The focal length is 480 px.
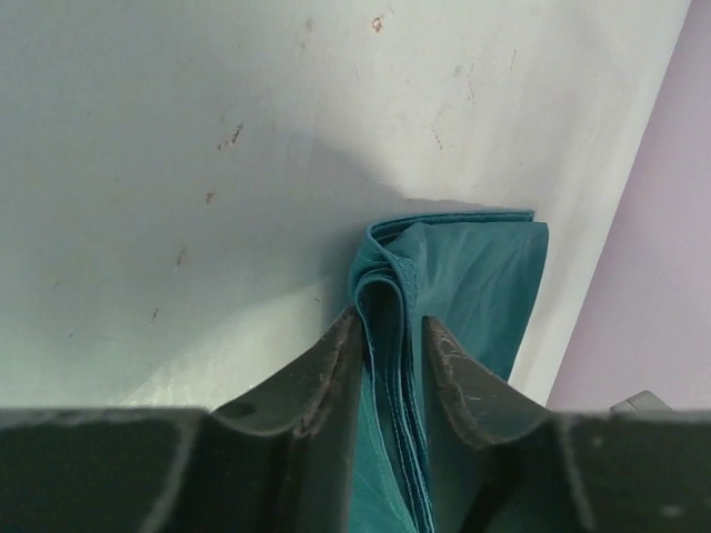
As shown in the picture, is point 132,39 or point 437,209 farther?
point 437,209

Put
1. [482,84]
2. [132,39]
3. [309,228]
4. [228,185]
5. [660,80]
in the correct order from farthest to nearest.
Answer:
[660,80] → [482,84] → [309,228] → [228,185] → [132,39]

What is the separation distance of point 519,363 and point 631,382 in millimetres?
344

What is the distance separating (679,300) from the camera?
61.6 cm

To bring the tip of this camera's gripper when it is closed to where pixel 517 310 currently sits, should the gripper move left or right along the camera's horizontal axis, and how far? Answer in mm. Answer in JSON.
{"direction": "right", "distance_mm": 99}

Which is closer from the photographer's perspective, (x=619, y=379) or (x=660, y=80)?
(x=660, y=80)

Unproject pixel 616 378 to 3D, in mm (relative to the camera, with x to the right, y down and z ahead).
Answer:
(394, 169, 686)

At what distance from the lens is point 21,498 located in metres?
0.032

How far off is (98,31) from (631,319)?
73.5cm

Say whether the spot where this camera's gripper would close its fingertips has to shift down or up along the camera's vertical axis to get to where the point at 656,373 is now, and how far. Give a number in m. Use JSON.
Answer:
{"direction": "down", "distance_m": 0.137}

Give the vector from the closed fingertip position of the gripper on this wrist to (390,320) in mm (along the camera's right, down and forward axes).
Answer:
(1, 0, 14)

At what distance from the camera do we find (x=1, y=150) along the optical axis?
8.1cm

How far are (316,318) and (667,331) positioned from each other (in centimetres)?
65.6

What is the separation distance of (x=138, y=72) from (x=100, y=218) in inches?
1.12

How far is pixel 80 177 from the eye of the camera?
91 millimetres

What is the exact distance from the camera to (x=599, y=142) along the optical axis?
0.403 meters

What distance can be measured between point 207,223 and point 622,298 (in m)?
0.692

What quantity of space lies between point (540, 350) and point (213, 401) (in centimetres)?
45.7

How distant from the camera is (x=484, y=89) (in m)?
0.201

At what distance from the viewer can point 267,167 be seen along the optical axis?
0.407 feet

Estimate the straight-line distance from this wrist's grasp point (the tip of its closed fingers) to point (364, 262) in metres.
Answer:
0.026

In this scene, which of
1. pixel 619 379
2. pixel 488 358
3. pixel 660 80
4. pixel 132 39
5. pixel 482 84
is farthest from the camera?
pixel 619 379

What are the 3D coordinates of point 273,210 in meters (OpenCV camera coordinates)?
(-0.022, -0.015, 0.131)

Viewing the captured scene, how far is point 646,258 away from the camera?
633 mm

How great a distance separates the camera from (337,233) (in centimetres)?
15.7

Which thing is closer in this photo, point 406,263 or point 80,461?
point 80,461

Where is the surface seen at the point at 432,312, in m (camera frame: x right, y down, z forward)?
(0.036, 0.021, 0.218)
